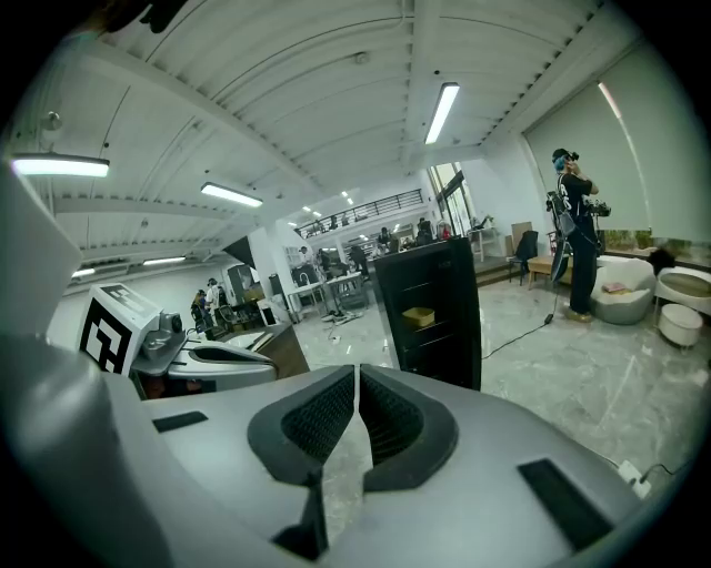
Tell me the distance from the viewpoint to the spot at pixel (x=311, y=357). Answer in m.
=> 2.094 m
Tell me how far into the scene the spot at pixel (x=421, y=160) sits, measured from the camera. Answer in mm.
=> 3076 mm
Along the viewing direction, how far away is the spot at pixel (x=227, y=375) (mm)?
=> 119 mm
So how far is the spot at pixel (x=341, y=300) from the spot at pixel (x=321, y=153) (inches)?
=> 111.6 in
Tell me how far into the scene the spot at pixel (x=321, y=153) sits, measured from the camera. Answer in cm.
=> 228.1 cm
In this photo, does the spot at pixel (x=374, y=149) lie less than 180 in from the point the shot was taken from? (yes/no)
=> yes
